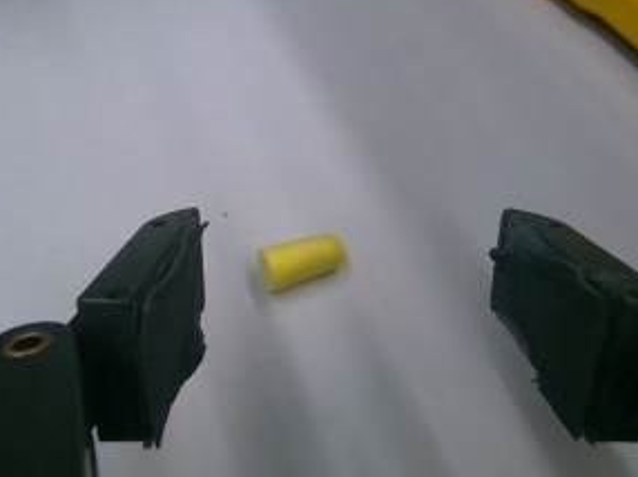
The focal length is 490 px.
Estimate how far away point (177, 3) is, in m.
0.21
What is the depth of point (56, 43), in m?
0.19
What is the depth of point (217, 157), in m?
0.17
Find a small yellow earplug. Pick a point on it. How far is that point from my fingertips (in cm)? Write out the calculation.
Where the fingertips would meet: at (345, 237), depth ≈ 11.2 cm
Small yellow earplug: at (295, 259), depth ≈ 13.3 cm
Ahead = object depth − fingertip depth = 13.3 − 11.2 = 2.1 cm
Right of the fingertips ≈ -1.2 cm
Down from the fingertips ≈ 0.7 cm
Straight-line distance = √(ahead² + right² + down²) = √(2.1² + (-1.2)² + 0.7²) = 2.5 cm
